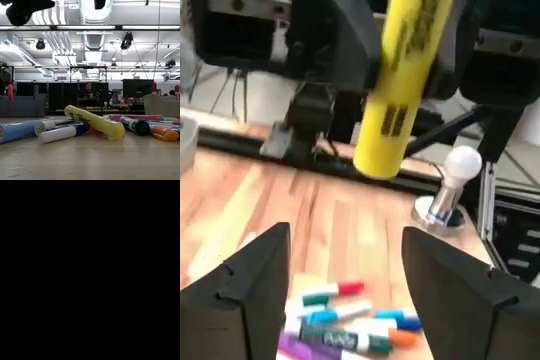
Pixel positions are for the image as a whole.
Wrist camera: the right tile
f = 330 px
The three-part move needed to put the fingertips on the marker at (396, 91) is 1.4 centimetres to the right, 4.8 centimetres up and 0.7 centimetres forward.
